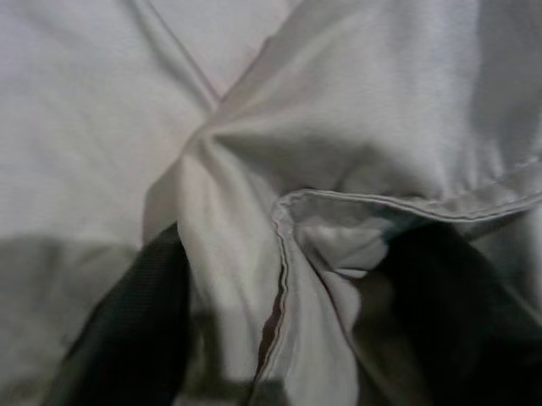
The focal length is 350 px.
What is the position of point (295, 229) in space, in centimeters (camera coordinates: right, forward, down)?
(0.5, 8.4, 0.6)

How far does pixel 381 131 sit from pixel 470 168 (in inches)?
0.88

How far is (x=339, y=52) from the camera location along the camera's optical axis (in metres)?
0.074

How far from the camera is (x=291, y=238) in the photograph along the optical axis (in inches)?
3.20

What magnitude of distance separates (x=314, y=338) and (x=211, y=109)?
0.078 metres

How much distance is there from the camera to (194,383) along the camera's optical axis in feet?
0.231

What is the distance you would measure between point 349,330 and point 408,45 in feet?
0.221

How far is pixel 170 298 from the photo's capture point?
0.066 m

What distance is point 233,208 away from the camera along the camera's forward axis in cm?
7.5

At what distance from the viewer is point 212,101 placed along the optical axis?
11.5 centimetres

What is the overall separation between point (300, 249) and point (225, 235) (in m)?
0.020

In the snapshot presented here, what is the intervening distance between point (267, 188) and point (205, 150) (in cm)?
1.7

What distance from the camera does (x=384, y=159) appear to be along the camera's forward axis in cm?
7.0

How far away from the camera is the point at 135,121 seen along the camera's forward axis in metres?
0.113

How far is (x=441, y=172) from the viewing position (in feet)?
0.234

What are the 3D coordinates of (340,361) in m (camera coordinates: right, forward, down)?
(0.016, 0.080, 0.037)

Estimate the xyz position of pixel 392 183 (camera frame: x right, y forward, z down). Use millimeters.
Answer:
(26, 73, -4)
